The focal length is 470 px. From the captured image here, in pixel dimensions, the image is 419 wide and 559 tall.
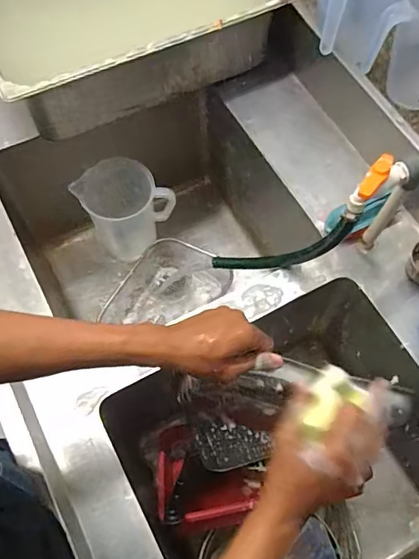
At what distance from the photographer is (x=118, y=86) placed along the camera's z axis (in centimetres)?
85.8

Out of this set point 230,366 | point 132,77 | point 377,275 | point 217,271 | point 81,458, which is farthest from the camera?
point 217,271

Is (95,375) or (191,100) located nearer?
(95,375)

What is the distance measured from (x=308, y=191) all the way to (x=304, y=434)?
1.704 ft

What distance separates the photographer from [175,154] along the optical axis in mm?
1043

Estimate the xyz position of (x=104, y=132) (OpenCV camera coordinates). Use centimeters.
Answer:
(-19.8, -27.5, 93.3)

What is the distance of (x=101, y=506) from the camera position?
600 millimetres

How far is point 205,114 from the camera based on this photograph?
95.2cm

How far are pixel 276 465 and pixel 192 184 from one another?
2.842ft

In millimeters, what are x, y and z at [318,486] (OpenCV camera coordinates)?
(108, 204, 438)

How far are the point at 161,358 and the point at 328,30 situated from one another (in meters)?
0.64

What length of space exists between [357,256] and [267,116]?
346 mm

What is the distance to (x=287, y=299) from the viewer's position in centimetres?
73.8

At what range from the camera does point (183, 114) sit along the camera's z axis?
944 millimetres

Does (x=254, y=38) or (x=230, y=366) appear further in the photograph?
(x=254, y=38)

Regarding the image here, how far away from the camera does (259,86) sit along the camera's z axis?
95.0 cm

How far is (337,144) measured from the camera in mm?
894

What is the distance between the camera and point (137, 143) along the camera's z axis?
0.99 m

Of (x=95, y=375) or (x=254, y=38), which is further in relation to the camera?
(x=254, y=38)

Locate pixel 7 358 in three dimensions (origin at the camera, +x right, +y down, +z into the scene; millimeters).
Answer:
(-180, 72, 426)

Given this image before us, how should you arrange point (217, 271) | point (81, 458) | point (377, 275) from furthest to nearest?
point (217, 271), point (377, 275), point (81, 458)

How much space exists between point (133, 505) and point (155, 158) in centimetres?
71.2

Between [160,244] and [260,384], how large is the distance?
63.7 cm
